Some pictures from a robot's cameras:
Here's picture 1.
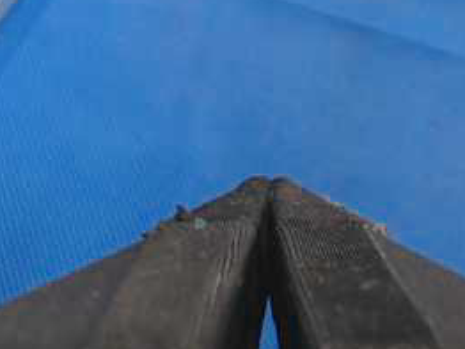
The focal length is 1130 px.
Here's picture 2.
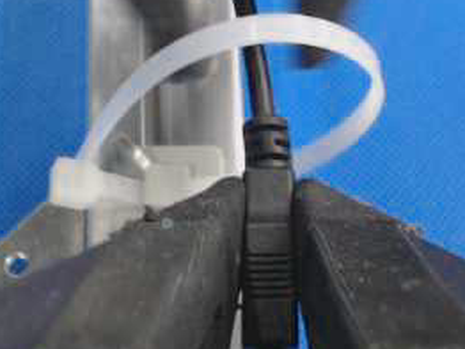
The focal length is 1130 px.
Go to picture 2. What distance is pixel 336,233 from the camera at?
12.1 cm
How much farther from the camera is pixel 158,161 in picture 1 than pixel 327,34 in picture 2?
10.3 cm
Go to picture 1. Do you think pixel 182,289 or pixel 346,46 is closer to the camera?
pixel 182,289
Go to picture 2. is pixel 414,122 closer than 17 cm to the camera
nope
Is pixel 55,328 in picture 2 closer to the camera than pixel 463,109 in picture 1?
yep
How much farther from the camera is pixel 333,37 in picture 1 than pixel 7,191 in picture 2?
5.6 cm
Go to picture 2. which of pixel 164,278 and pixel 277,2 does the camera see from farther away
pixel 277,2
